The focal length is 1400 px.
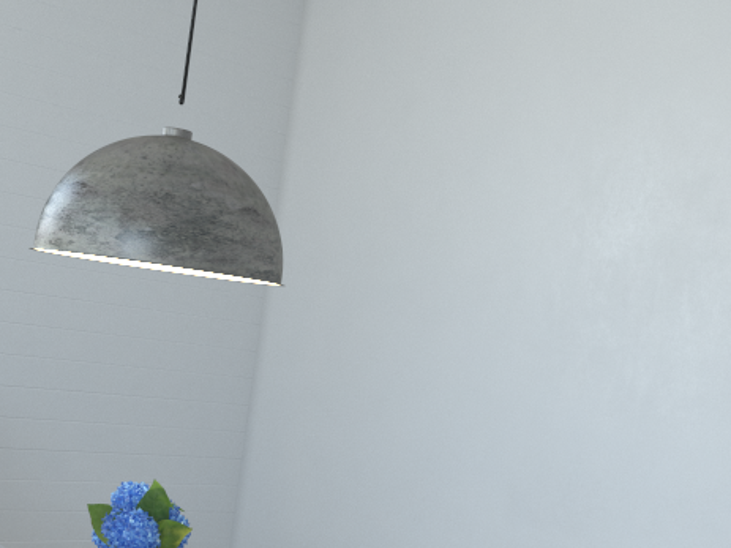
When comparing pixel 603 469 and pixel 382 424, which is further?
pixel 382 424

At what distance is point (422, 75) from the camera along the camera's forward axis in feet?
23.0

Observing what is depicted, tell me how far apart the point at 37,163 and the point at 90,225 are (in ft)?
12.2

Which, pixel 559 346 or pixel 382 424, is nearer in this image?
pixel 559 346

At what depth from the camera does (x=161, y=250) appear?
3.09m

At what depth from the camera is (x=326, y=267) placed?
24.1 feet

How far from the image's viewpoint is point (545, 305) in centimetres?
627

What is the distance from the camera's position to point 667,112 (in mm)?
5940

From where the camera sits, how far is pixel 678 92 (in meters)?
5.91

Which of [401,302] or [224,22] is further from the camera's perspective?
[224,22]

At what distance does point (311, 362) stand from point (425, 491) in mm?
1068

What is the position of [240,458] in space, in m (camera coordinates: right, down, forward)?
(-0.68, 1.01, 7.65)

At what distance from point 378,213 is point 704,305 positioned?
6.59 feet

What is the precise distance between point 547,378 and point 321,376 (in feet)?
4.89

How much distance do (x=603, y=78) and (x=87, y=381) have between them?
288 centimetres

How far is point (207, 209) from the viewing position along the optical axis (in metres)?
3.15

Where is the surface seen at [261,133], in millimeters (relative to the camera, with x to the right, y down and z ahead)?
(-551, -742, 7608)

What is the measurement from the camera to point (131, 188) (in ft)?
10.3

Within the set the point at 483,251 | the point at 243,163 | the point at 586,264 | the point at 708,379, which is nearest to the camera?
the point at 708,379

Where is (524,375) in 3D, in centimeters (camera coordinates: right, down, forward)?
(72, 46, 630)

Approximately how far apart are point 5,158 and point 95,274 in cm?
72

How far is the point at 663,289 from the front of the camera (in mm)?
5828

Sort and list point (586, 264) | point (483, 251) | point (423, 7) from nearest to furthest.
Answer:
1. point (586, 264)
2. point (483, 251)
3. point (423, 7)
